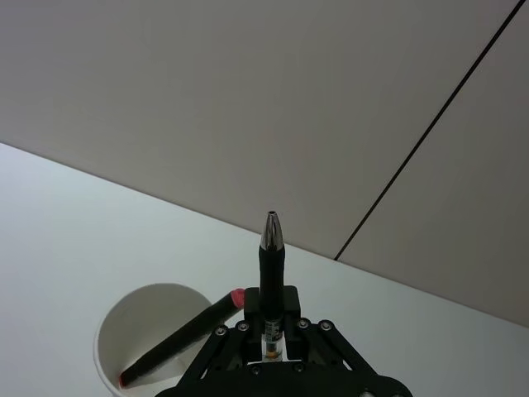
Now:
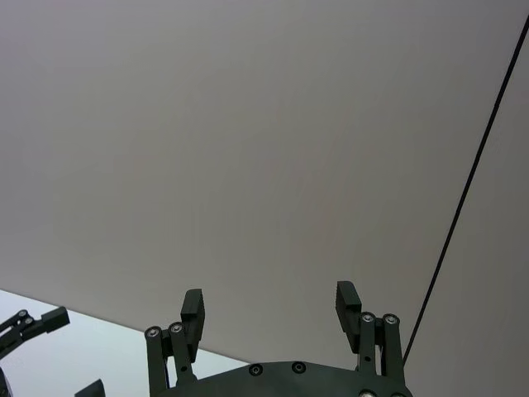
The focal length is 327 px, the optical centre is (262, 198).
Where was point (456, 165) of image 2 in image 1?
[489, 19]
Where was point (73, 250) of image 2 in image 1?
out of view
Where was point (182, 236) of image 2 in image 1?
[142, 71]
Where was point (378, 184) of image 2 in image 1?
[391, 33]
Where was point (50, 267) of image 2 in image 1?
out of view
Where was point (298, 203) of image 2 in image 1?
[290, 45]
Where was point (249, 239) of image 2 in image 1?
[224, 84]
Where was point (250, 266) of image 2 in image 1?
[222, 117]
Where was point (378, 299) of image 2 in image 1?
[352, 167]
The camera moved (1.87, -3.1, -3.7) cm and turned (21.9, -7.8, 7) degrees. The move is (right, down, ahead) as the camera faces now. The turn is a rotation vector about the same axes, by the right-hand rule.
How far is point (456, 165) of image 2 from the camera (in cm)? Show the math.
Match in image 1: (489, 19)
Lens distortion: small
Corrected for the turn = (489, 19) rotated by (-21.9, 7.8, -7) degrees = (507, 123)
Shift in x = 507 - 456 = 51 px
Pixels from centre = 507 - 262 = 245 px
Depth = (focal length · move right - pixels from centre · move ahead) / shift = (327 · 1.87 - 245 · (-3.7)) / 51 = (611.49 - (-906.5)) / 51 = 1517.99 / 51 = 29.8 cm
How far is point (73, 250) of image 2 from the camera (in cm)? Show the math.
Match in image 1: out of view, so can't triangulate
Estimated depth ≈ 48.8 cm
